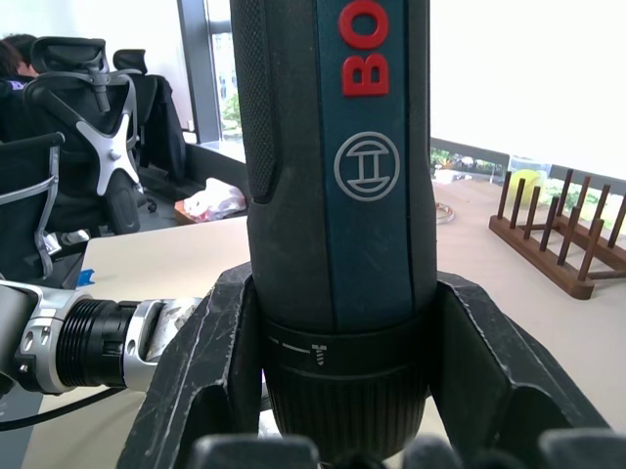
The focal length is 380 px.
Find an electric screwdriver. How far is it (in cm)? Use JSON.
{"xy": [334, 70], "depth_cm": 6.1}
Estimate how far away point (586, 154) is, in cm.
71.8
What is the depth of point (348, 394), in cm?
7.4
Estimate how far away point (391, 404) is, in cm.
7.8
